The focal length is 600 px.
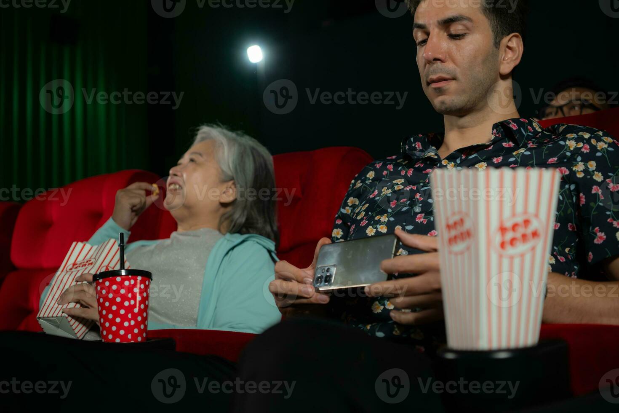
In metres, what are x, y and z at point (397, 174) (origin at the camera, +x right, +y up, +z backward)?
(0.19, 0.07, -1.27)

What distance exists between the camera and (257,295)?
5.07 feet

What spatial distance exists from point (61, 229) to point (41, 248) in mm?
138

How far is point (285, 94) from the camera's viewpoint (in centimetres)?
238

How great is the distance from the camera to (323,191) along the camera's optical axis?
1664mm

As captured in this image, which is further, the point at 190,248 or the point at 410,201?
the point at 190,248

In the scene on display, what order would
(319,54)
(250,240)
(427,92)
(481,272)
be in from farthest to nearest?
(319,54) > (250,240) > (427,92) > (481,272)

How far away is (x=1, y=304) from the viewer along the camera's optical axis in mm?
2268

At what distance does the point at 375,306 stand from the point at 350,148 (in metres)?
0.73

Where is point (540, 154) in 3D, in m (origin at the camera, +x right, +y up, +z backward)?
(0.42, 0.09, -1.09)

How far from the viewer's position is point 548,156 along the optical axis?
1086 mm

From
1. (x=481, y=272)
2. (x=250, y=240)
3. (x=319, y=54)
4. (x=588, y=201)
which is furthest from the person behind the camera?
(x=319, y=54)

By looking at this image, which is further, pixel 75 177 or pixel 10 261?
pixel 75 177

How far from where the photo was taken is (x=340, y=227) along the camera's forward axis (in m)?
1.30

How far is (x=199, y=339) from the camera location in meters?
1.17

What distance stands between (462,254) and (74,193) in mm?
1988

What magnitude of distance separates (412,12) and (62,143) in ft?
7.24

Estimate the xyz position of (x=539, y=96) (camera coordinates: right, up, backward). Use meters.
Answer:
(0.73, 0.35, -1.92)

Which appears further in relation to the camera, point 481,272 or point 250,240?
point 250,240

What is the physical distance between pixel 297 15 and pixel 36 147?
1487mm

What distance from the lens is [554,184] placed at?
0.55m

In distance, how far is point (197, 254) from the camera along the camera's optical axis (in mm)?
1712

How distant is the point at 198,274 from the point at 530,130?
94cm
